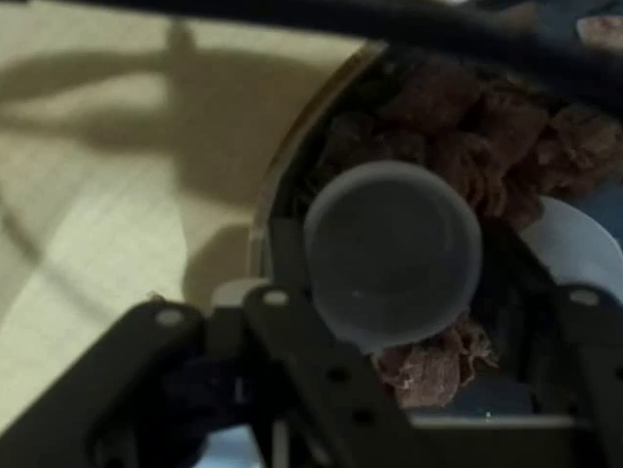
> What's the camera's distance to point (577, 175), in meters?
Somewhere near 0.237m.
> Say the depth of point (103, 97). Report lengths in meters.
0.210m.
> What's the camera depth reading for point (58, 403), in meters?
Roughly 0.097m from the viewpoint.
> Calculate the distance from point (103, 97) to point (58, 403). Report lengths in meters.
0.133m
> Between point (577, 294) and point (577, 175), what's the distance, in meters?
About 0.115m apart.
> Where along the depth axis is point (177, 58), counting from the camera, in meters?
I'd estimate 0.209m.
